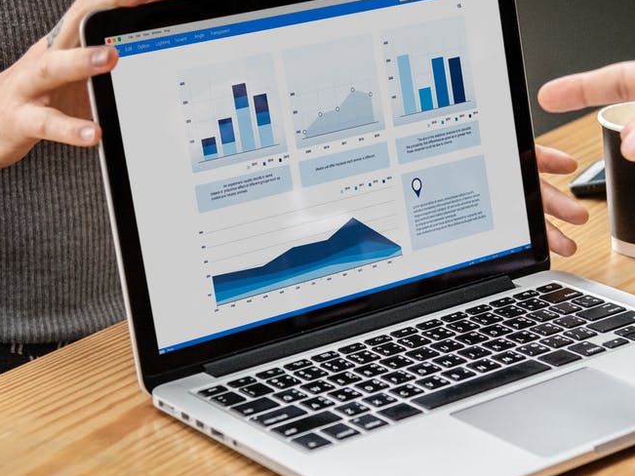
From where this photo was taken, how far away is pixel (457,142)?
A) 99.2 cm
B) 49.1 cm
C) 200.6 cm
A
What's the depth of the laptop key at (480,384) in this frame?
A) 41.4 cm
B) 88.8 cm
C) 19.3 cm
B
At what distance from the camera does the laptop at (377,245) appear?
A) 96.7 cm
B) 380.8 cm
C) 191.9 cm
A
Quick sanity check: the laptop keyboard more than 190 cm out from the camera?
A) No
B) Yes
A
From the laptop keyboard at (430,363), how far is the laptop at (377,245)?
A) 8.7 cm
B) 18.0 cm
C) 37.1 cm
A
